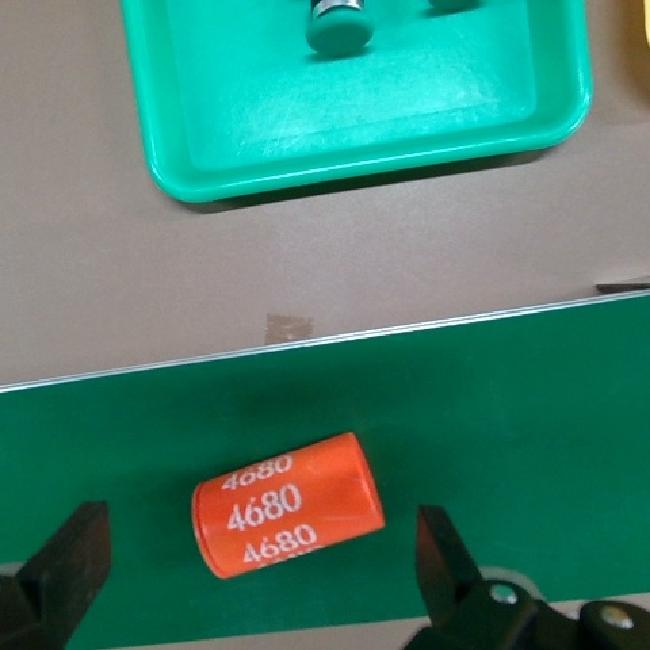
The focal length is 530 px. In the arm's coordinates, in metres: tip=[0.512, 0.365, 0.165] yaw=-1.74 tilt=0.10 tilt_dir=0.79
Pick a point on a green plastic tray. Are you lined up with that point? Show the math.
Green plastic tray: at (247, 114)
Going straight down, the gripper lands at: (297, 433)
Offset right in the image ≈ -0.034 m
Offset up in the image ≈ 0.182 m
Image right, in the arm's axes = (cos(yaw), sin(yaw)) = (cos(-1.74), sin(-1.74)) = (-0.168, -0.986)
Image up, in the arm's axes = (-sin(yaw), cos(yaw)) = (0.986, -0.168)
Move = offset right × image right + offset up × image up = -0.034 × (-0.168, -0.986) + 0.182 × (0.986, -0.168) = (0.185, 0.003) m
Goal = tip + move = (0.512, 0.365) + (0.185, 0.003) = (0.697, 0.368) m
Distance to move = √(0.185² + 0.003²) = 0.185 m
Lined up (within 0.02 m)? 0.185 ≥ 0.02, so no
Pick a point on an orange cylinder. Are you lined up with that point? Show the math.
Orange cylinder: at (306, 500)
Going straight down, the gripper lands at: (297, 433)
Offset right in the image ≈ 0.007 m
Offset up in the image ≈ -0.019 m
Image right, in the arm's axes = (cos(yaw), sin(yaw)) = (cos(-1.74), sin(-1.74)) = (-0.168, -0.986)
Image up, in the arm's axes = (-sin(yaw), cos(yaw)) = (0.986, -0.168)
Move = offset right × image right + offset up × image up = 0.007 × (-0.168, -0.986) + (-0.019) × (0.986, -0.168) = (-0.020, -0.004) m
Goal = tip + move = (0.512, 0.365) + (-0.020, -0.004) = (0.492, 0.361) m
Distance to move = √((-0.020)² + (-0.004)²) = 0.02040 m
Lined up (within 0.02 m)? 0.02040 ≥ 0.02, so no
